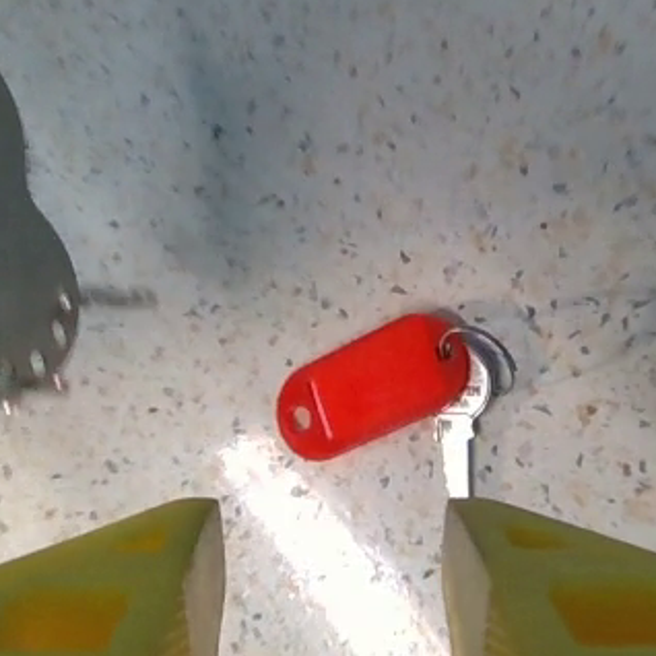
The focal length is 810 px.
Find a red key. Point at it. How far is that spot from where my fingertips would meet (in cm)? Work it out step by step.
Where the fingertips would meet: pixel (332, 539), depth ≈ 9.3 cm
Red key: pixel (392, 376), depth ≈ 17.6 cm
Ahead = object depth − fingertip depth = 17.6 − 9.3 = 8.3 cm
Right of the fingertips ≈ 1.4 cm
Down from the fingertips ≈ -0.5 cm
Distance = √(ahead² + right² + down²) = √(8.3² + 1.4² + (-0.5)²) = 8.4 cm
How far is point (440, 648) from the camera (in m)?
0.170
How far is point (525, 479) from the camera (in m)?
0.166
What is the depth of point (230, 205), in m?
0.209
